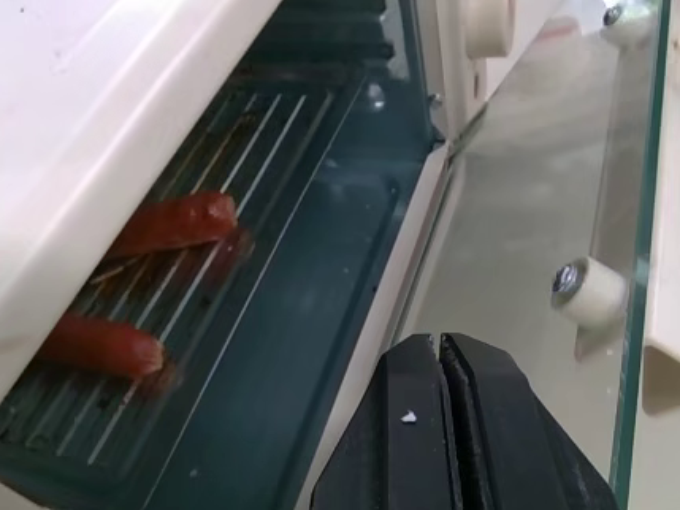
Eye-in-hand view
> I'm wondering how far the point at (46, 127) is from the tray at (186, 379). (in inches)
Close to 5.1 inches.
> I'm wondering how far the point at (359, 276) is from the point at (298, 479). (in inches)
Close to 3.9 inches.
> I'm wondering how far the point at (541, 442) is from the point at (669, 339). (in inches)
Close to 2.2 inches.
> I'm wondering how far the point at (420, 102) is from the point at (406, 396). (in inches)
Close to 9.9 inches.
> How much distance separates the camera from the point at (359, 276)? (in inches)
It's roughly 11.3 inches from the lens.
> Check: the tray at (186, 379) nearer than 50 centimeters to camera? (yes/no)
Yes
